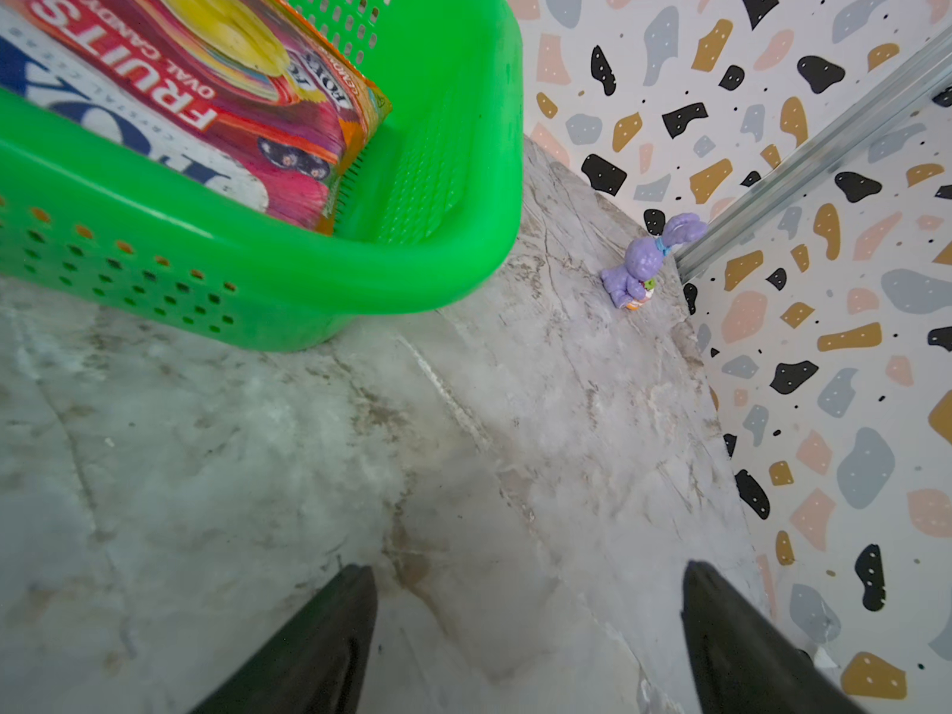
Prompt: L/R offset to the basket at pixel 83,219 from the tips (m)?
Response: left 0.077

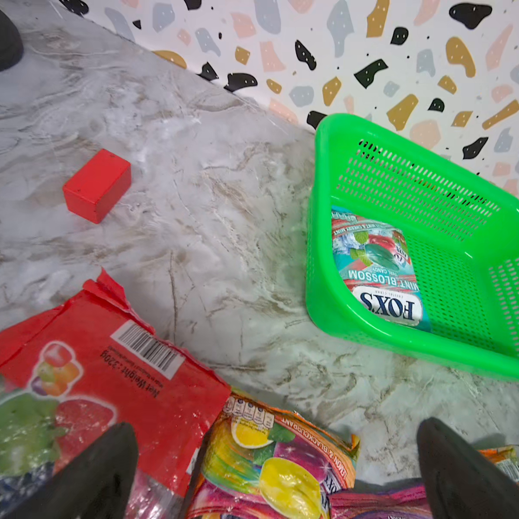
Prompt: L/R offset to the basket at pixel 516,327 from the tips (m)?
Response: right 0.320

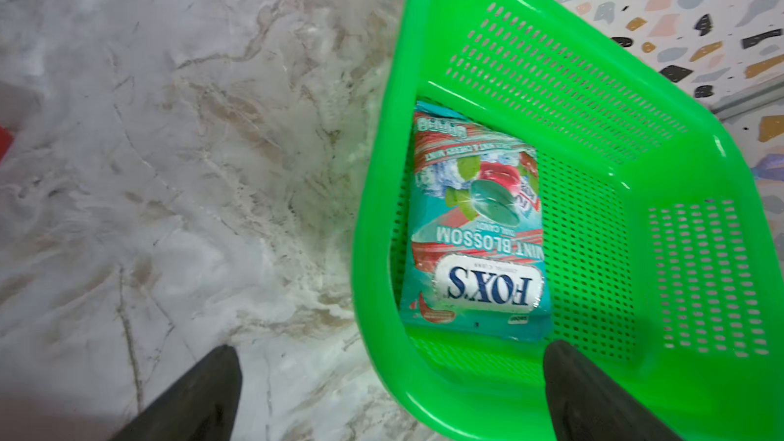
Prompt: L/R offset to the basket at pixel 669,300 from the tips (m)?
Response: right 0.266

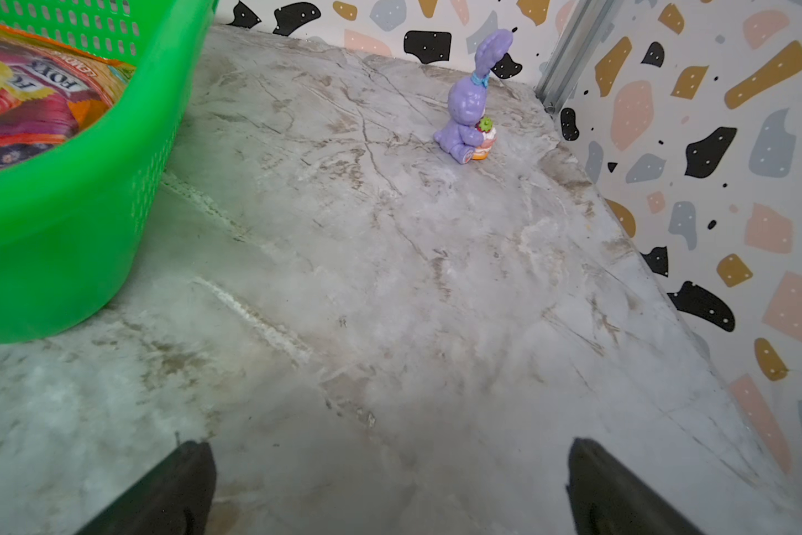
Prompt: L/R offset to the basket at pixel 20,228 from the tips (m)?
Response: left 0.084

